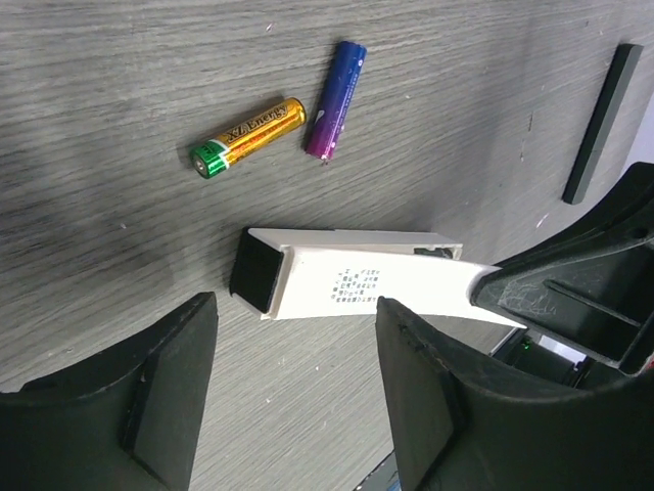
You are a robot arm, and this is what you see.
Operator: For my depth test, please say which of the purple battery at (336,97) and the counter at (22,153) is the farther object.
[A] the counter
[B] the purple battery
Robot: B
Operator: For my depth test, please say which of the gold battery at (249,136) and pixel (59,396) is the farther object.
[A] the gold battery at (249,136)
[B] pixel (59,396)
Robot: A
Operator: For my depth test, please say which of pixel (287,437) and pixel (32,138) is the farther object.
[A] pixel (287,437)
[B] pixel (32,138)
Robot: A
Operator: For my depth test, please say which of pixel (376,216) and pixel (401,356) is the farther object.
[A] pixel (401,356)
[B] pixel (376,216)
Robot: B
